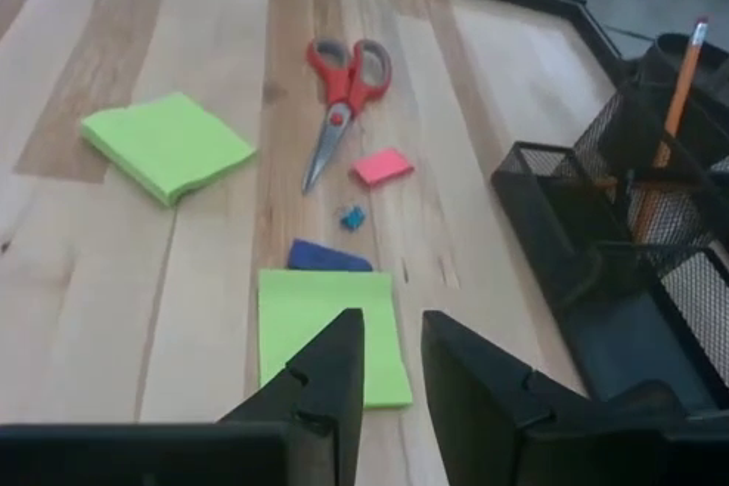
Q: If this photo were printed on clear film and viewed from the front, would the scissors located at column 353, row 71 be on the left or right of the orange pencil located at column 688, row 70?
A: left
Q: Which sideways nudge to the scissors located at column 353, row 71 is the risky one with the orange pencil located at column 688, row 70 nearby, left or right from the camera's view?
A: right
